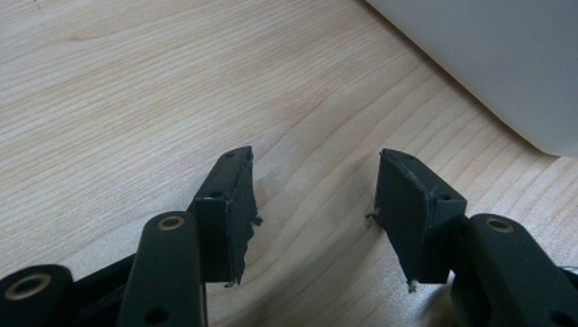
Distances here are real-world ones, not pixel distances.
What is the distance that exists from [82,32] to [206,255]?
0.451 ft

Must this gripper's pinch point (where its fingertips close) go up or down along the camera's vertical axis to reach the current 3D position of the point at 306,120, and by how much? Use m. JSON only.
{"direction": "up", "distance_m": 0.025}

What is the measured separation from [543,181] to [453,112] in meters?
0.043

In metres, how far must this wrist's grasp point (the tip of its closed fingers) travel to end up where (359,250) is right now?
0.029

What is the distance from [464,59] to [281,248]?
4.09 inches

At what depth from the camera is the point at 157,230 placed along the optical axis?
63 mm

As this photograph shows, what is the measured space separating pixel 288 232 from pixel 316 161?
0.030 meters

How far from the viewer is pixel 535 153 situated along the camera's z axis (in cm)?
12.0

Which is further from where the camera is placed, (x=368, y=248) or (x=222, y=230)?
(x=368, y=248)

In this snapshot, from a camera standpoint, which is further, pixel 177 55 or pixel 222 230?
pixel 177 55

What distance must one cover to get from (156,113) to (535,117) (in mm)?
147

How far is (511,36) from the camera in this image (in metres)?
0.099

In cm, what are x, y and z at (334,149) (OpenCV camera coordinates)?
(1.8, -0.6, 11.8)

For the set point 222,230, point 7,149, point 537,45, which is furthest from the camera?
point 7,149

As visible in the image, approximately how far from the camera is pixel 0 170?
0.112m

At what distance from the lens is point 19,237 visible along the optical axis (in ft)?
0.335

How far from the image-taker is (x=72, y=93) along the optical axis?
12.7 centimetres

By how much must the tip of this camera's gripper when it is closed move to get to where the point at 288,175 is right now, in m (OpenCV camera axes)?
(-0.010, -0.003, 0.000)

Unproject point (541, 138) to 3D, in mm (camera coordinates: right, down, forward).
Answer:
(95, -10, 110)

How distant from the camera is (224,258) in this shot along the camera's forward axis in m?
0.070

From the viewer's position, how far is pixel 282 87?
0.130 m

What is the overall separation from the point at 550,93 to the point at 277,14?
4.65 inches

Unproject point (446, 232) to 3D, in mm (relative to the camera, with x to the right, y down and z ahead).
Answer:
(38, 16, 71)

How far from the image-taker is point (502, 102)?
115 mm

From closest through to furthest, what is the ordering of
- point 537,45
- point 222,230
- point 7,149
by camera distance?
point 222,230 → point 537,45 → point 7,149

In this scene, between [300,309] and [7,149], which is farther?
[7,149]

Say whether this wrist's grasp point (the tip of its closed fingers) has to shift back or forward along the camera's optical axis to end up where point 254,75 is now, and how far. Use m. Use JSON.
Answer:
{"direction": "forward", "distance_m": 0.019}
